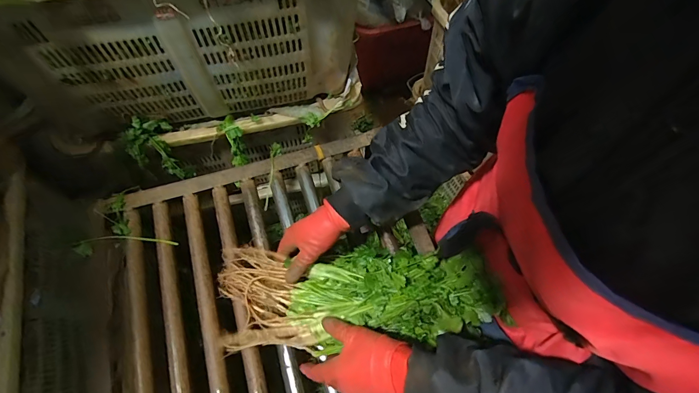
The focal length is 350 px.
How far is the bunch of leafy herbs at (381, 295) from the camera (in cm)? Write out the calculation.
Edge pixels: (224, 296), (502, 296)
Physical size ≈ 37.5 cm
Size in pixels = 502 - 224 = 278 px
Depth = focal length · physical size / size in pixels = 350 · 37.5 / 278 = 47.2 cm
